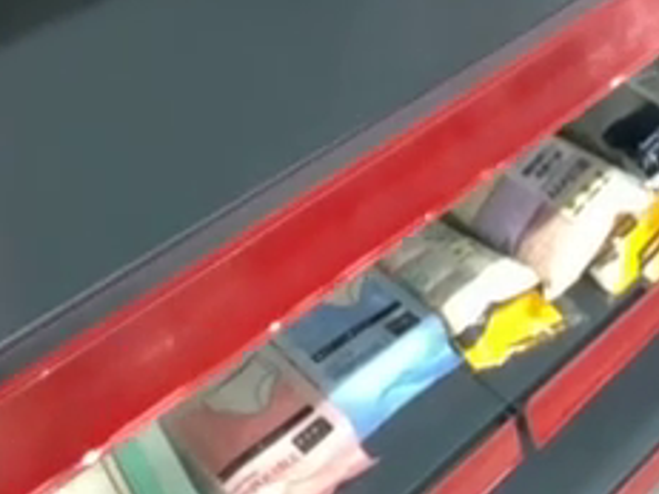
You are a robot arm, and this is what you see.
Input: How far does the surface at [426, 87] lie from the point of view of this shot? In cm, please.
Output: 36.2 cm.
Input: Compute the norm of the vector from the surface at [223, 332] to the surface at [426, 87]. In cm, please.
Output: It comes to 12.5 cm.
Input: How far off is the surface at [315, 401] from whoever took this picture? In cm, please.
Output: Approximately 70.7 cm.
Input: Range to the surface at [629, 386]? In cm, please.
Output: It's about 123.0 cm away.
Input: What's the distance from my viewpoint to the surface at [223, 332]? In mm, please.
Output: Maybe 318 mm.
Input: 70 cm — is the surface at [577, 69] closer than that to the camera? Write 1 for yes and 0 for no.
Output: 1
